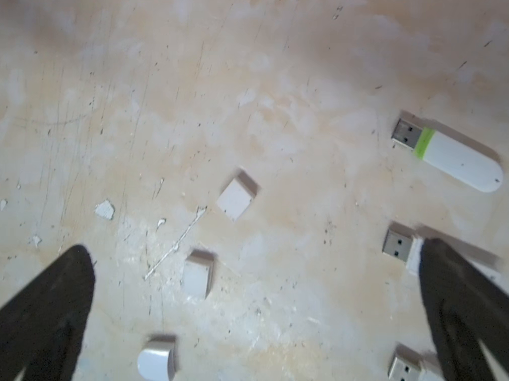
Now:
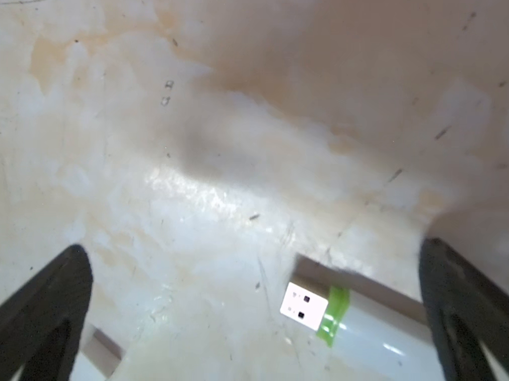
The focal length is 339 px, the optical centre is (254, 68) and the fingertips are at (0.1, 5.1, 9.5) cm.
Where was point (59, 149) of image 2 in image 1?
[252, 41]
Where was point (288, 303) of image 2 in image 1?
[397, 134]
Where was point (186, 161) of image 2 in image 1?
[340, 52]
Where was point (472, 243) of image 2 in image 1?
[499, 102]
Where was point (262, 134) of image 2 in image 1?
[391, 39]
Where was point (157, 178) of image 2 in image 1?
[318, 62]
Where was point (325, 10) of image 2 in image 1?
out of view
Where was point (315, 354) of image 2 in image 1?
[404, 179]
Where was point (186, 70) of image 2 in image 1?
[351, 1]
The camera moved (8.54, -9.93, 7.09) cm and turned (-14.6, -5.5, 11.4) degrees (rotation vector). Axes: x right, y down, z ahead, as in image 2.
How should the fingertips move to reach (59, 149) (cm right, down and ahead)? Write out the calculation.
In image 1: (252, 41)
Lens distortion: small
Without the rotation = (252, 41) rotated by (14.6, 5.5, -11.4) degrees = (271, -52)
Disparity in x = 271 - 59 = 212 px
Pixels from centre = 271 - 254 = 17 px
Depth = (focal length * move right - pixels from centre * move ahead) / disparity = (339 * 8.54 - 17 * 7.09) / 212 = (2895.06 - 120.53) / 212 = 2774.53 / 212 = 13.1 cm
Right of the camera ≈ -7.5 cm
Down from the camera ≈ 2.9 cm
From the fingertips = (right, down, depth) - fingertips = (-7.5, 2.9, 13.1) - (0.1, 5.1, 9.5) = (-7.6, -2.2, 3.6) cm
Would closing now pinch that exact spot? no
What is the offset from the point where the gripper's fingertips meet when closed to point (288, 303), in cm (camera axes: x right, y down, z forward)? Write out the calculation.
In image 1: (397, 134)
Lens distortion: small
Without the rotation = (397, 134) rotated by (14.6, 5.5, -11.4) degrees = (438, 14)
Disparity in y = 14 - 303 = -289 px
Pixels from centre = 14 - 68 = -54 px
Depth = (focal length * move down - pixels from centre * move ahead) / disparity = (339 * (-9.93) - (-54) * 7.09) / (-289) = (-3366.27 - (-382.86)) / (-289) = -2983.41 / (-289) = 10.3 cm
Right of the camera ≈ 1.1 cm
Down from the camera ≈ 6.7 cm
From the fingertips = (right, down, depth) - fingertips = (1.1, 6.7, 10.3) - (0.1, 5.1, 9.5) = (1.0, 1.6, 0.8) cm
Would closing now pinch that exact spot? no
